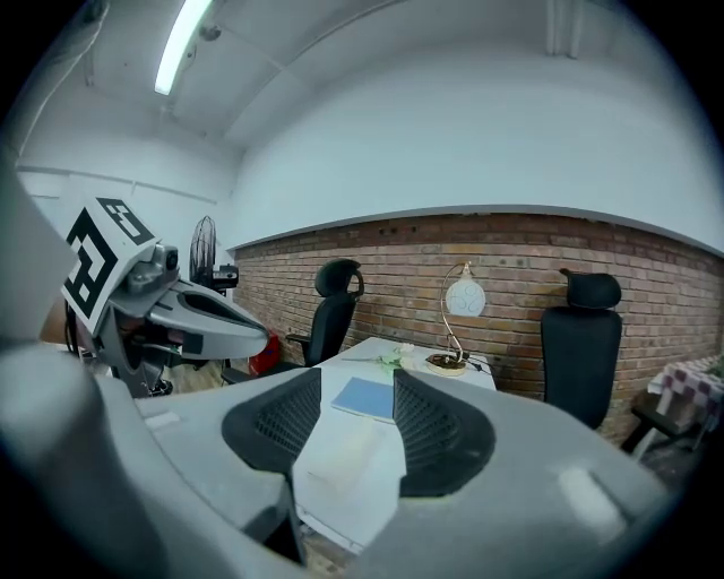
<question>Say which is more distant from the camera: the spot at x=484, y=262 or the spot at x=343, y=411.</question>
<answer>spot at x=484, y=262</answer>
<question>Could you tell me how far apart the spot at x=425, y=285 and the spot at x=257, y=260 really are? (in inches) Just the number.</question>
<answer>68.8</answer>
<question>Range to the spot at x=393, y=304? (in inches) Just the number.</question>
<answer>36.9</answer>
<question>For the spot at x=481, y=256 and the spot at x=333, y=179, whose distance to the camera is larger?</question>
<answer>spot at x=333, y=179</answer>
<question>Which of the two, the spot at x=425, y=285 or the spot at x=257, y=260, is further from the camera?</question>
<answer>spot at x=257, y=260</answer>
